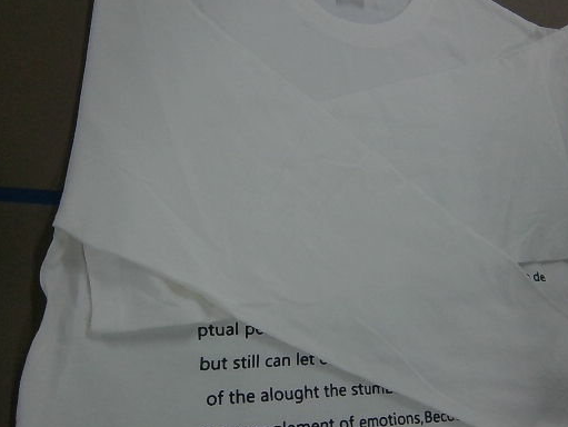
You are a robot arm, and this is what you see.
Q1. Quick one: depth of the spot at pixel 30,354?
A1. 314 mm

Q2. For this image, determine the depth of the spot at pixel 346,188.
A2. 430 mm

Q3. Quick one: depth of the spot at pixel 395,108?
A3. 474 mm

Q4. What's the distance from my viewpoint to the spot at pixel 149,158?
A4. 378 mm

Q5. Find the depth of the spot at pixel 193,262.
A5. 366 mm

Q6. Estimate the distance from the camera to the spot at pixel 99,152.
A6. 366 mm

